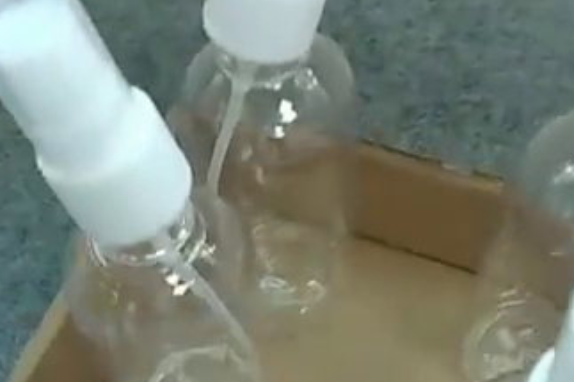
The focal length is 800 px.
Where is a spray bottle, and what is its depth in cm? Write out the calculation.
Position in the image: (260, 119)
Edges: (182, 94), (354, 94)
Apparent span = 354 − 182 = 172 px
Actual span ≈ 3.9 cm
Depth = focal length × actual span / apparent span = 800 × 3.9 / 172 = 18.1 cm
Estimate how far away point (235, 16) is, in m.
0.151
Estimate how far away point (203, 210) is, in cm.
15.6
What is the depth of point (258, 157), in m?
0.183
